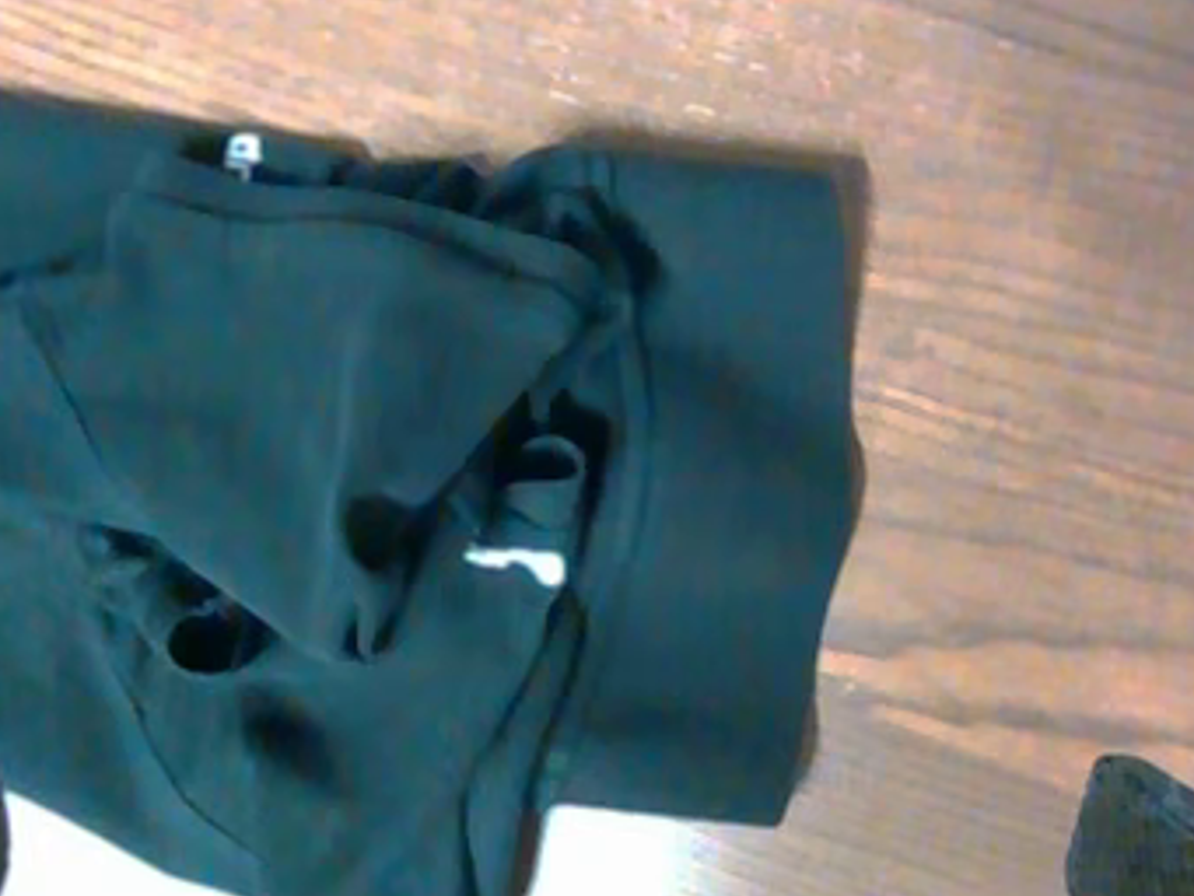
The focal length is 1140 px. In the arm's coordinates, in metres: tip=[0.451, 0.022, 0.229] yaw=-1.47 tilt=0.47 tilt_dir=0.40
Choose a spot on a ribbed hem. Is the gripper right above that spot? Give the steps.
Ribbed hem: at (726, 523)
Going straight down, the gripper lands at: (667, 568)
Error right in the picture ≈ 0.016 m
Error up in the picture ≈ 0.012 m
Picture right, in the arm's axes = (cos(yaw), sin(yaw)) = (cos(-1.47), sin(-1.47)) = (0.101, -0.995)
Picture up, in the arm's axes = (-sin(yaw), cos(yaw)) = (0.995, 0.101)
Move = error right · picture right + error up · picture up = 0.016 · (0.101, -0.995) + 0.012 · (0.995, 0.101) = (0.014, -0.015) m
New position = tip + move = (0.451, 0.022) + (0.014, -0.015) = (0.465, 0.007) m
Length of the move = √(0.014² + (-0.015)²) = 0.021 m
Lined up (within 0.02 m)? 0.021 ≥ 0.02, so no
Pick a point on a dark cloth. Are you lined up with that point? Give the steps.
Dark cloth: at (96, 442)
Going straight down, the gripper lands at: (667, 568)
Error right in the picture ≈ -0.161 m
Error up in the picture ≈ 0.034 m
Picture right, in the arm's axes = (cos(yaw), sin(yaw)) = (cos(-1.47), sin(-1.47)) = (0.101, -0.995)
Picture up, in the arm's axes = (-sin(yaw), cos(yaw)) = (0.995, 0.101)
Move = error right · picture right + error up · picture up = -0.161 · (0.101, -0.995) + 0.034 · (0.995, 0.101) = (0.018, 0.164) m
New position = tip + move = (0.451, 0.022) + (0.018, 0.164) = (0.469, 0.186) m
Length of the move = √(0.018² + 0.164²) = 0.165 m
Lined up (within 0.02 m)? 0.165 ≥ 0.02, so no
